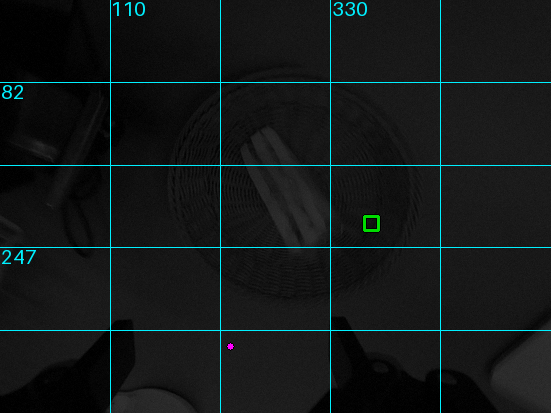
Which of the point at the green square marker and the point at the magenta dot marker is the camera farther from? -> the point at the magenta dot marker
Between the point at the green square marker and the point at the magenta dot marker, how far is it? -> approx. 31.2 cm
